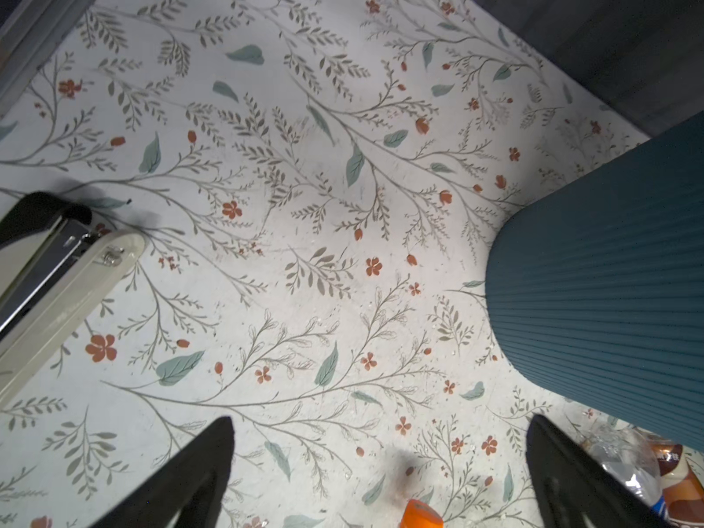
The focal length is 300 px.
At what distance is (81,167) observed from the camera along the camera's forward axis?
23.8 cm

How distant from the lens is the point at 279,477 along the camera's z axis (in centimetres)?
23.8

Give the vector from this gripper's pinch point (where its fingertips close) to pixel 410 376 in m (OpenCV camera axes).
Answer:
(0.047, 0.046, 0.176)

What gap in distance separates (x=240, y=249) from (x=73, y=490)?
181 mm

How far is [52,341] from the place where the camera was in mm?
219

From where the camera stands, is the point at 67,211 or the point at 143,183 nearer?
the point at 67,211

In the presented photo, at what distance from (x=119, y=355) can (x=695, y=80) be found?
0.665 metres

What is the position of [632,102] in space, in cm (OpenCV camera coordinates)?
(40.0, -21.5, 38.6)

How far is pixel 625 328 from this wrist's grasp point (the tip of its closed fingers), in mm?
168

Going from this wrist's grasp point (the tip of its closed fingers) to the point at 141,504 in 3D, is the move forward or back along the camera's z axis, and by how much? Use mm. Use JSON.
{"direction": "back", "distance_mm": 27}

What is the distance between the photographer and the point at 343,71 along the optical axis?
0.294 meters

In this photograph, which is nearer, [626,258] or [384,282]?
[626,258]

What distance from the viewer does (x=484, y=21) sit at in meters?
0.343

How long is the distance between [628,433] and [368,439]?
0.267 metres

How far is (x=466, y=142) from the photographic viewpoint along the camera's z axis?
0.315 meters

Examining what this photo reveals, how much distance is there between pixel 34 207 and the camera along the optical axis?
205 millimetres

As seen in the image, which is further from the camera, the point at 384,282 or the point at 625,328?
the point at 384,282

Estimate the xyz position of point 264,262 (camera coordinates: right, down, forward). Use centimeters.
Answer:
(-7.2, -0.1, 25.6)

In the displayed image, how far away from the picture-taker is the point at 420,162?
30.0cm

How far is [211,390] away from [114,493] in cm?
8.0

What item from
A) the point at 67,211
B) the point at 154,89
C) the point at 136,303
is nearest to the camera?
the point at 67,211

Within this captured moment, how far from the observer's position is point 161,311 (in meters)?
0.236

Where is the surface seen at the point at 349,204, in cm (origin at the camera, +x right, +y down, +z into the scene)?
(-0.1, -5.2, 27.8)

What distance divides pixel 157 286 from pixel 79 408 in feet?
0.284

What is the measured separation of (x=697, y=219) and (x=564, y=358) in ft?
0.407

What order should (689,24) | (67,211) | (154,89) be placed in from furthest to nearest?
(689,24)
(154,89)
(67,211)

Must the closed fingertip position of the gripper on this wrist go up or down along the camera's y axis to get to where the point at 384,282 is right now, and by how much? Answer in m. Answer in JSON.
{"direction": "up", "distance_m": 0.035}
